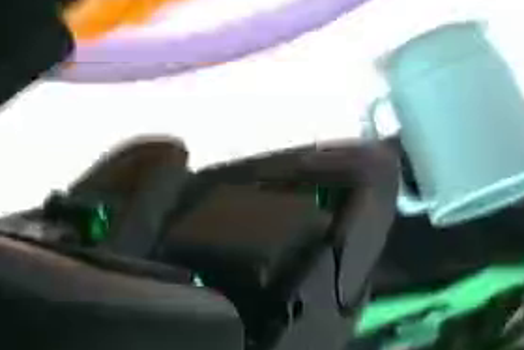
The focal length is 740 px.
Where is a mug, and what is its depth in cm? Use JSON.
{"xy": [483, 154], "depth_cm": 39.6}
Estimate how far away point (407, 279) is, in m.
0.882
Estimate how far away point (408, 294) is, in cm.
89.1
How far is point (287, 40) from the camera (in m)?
0.299
